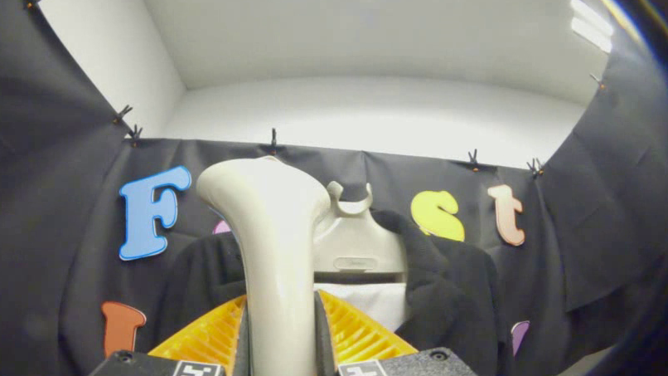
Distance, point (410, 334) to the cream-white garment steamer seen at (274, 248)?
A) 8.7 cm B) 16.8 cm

B

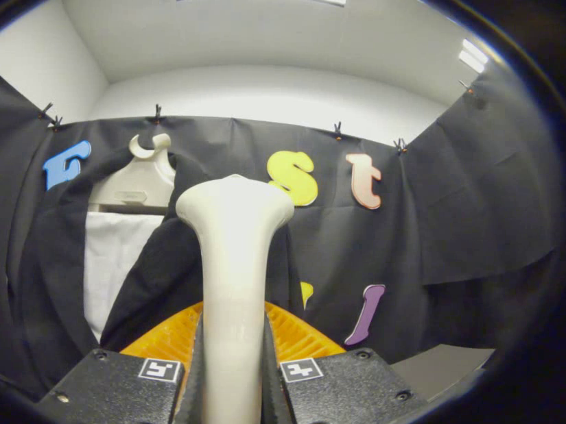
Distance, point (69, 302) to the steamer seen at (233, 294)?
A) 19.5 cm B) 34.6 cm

A

